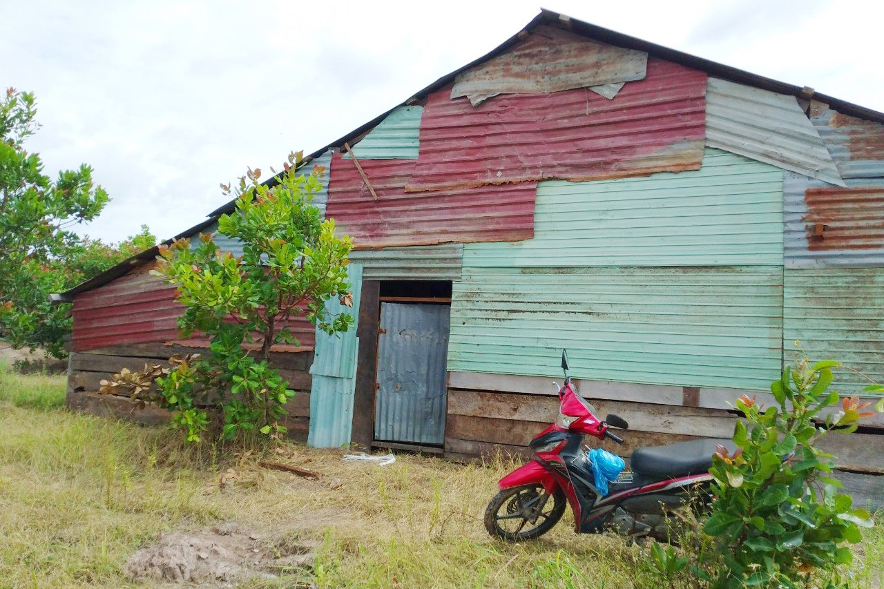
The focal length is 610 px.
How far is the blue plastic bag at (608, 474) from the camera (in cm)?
432.4
